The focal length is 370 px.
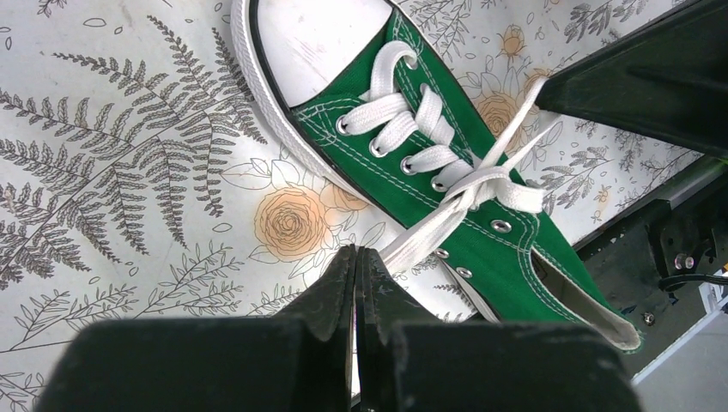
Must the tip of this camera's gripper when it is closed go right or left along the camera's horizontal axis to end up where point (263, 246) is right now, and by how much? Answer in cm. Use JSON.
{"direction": "left", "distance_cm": 5.3}

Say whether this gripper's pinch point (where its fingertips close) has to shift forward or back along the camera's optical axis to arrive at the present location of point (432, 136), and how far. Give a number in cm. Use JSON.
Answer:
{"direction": "forward", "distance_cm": 2.1}

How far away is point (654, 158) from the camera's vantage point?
294 millimetres

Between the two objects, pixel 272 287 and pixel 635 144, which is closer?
pixel 272 287

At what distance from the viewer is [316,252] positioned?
0.209 metres

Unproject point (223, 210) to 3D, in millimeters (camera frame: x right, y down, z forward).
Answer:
(-74, 0, 191)

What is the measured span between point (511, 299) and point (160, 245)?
0.186 m

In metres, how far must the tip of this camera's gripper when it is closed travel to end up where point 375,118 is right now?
0.059

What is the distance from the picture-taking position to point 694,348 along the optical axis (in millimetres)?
327

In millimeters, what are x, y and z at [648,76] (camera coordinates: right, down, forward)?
(118, -56, 152)

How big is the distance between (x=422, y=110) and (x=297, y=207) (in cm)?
8.5

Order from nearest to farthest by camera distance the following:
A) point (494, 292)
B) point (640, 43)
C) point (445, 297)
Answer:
point (640, 43) < point (494, 292) < point (445, 297)

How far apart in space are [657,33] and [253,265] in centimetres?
21.0

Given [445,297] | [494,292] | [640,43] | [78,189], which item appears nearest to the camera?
[640,43]

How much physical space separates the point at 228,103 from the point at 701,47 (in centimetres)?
20.6

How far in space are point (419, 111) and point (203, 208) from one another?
0.386ft

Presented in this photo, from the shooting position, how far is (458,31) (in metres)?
0.226

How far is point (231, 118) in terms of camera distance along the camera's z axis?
18.8cm

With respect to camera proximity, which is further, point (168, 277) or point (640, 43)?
point (168, 277)

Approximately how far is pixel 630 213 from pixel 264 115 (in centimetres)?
28.8

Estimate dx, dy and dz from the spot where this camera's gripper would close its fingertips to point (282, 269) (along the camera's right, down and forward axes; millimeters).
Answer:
(-44, 14, 55)

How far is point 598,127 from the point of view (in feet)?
0.890

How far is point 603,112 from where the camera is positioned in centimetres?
16.3

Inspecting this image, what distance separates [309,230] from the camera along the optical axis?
0.207 m

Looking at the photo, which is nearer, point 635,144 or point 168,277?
point 168,277

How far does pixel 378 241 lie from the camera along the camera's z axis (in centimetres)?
22.2

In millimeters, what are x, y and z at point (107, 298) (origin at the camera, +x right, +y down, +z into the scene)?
(-125, 43, 177)
